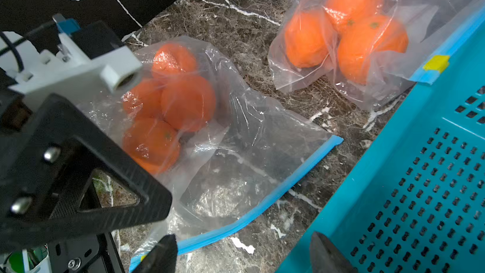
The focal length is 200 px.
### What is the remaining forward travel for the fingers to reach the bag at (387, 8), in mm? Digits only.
221

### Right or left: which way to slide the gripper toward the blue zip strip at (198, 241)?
left

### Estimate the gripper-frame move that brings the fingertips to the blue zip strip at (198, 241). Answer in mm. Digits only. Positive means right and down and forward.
[-49, 120, 88]

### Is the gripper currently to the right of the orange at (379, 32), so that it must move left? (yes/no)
No

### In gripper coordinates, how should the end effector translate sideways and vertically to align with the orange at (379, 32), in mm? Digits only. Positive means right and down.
[159, -80]

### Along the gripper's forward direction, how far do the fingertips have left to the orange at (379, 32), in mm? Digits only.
191

